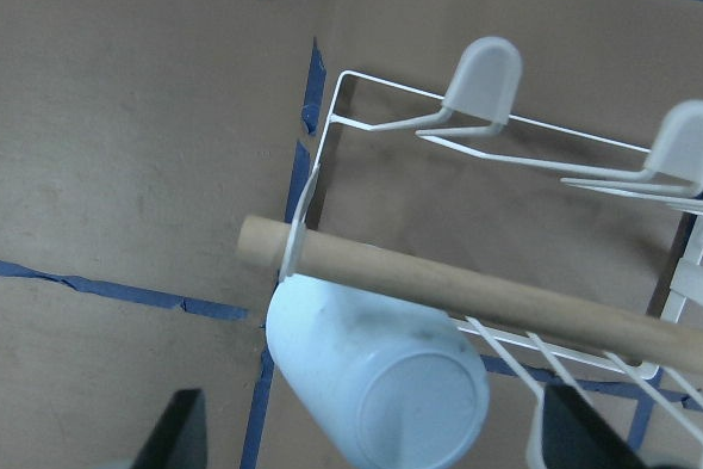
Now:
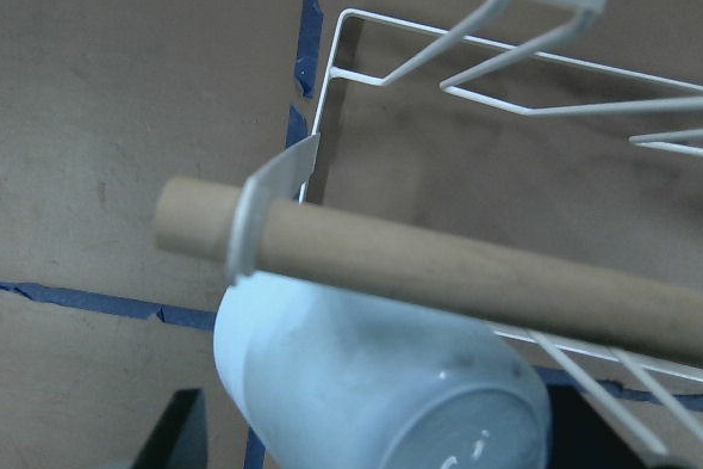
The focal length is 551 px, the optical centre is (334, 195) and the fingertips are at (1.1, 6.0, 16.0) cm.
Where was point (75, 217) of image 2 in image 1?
[117, 224]
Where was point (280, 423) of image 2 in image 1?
[306, 367]
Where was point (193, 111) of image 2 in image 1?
[219, 142]
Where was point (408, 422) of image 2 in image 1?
[384, 367]
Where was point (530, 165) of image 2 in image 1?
[485, 196]
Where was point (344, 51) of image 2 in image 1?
[342, 101]
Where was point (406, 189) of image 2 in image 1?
[388, 210]
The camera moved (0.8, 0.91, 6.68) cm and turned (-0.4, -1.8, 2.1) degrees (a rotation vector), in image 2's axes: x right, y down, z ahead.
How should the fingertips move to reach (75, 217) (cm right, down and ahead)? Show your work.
Match in image 1: (117, 224)
Lens distortion: small
With the camera's turn undone = (117, 224) rotated by (0.4, 1.8, -2.1) degrees = (138, 227)
Parallax in x = 138 - 75 = 63 px
Pixels from centre = 138 - 334 = -196 px
Depth = (focal length * move right - pixels from centre * move ahead) / parallax = (551 * 0.8 - (-196) * 6.68) / 63 = (440.8 - (-1309.28)) / 63 = 1750.08 / 63 = 27.8 cm
Right of the camera = (x - centre x) * depth / focal length = (75 - 334) * 27.8 / 551 = -13.1 cm
Down from the camera = (y - centre y) * depth / focal length = (217 - 195) * 27.8 / 551 = 1.1 cm
Offset = (right, down, depth) - fingertips = (-13.1, 1.1, 27.8) - (1.1, 6.0, 16.0) = (-14.2, -4.9, 11.8) cm
Would closing now pinch that exact spot? no
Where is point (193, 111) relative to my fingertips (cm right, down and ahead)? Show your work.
Match in image 1: (219, 142)
Lens distortion: small
With the camera's turn undone = (219, 142) rotated by (0.4, 1.8, -2.1) degrees = (235, 142)
Parallax in x = 235 - 193 = 42 px
Pixels from centre = 235 - 334 = -99 px
Depth = (focal length * move right - pixels from centre * move ahead) / parallax = (551 * 0.8 - (-99) * 6.68) / 42 = (440.8 - (-661.32)) / 42 = 1102.12 / 42 = 26.2 cm
Right of the camera = (x - centre x) * depth / focal length = (193 - 334) * 26.2 / 551 = -6.7 cm
Down from the camera = (y - centre y) * depth / focal length = (111 - 195) * 26.2 / 551 = -4.0 cm
Offset = (right, down, depth) - fingertips = (-6.7, -4.0, 26.2) - (1.1, 6.0, 16.0) = (-7.8, -10.0, 10.2) cm
Would closing now pinch that exact spot? no
